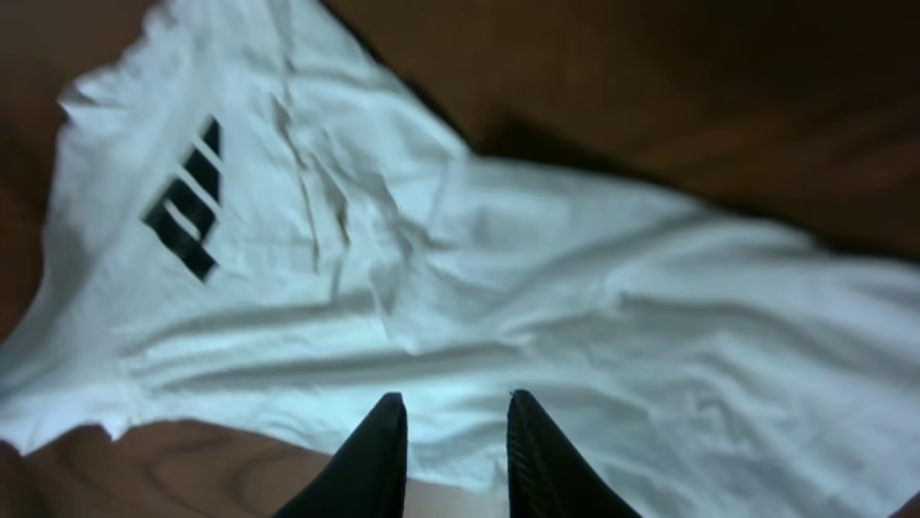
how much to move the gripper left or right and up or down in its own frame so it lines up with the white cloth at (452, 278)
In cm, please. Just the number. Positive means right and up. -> [-0.4, -7.1]
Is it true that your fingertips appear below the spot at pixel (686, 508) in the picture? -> no
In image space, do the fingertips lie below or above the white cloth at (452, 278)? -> below
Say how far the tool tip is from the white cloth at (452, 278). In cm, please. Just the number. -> 21.7
